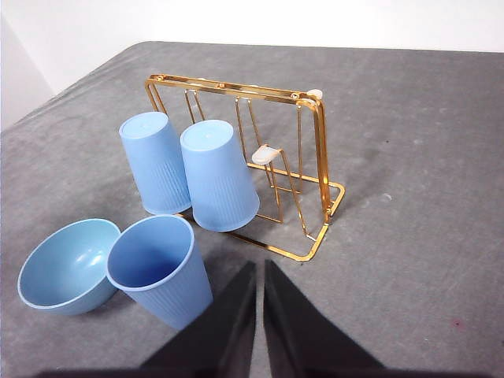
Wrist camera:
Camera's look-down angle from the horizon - 43°
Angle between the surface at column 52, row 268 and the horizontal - 62°
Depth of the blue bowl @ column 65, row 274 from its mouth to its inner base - 0.051 metres
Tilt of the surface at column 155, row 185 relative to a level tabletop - 79°
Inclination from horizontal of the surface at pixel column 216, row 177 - 81°
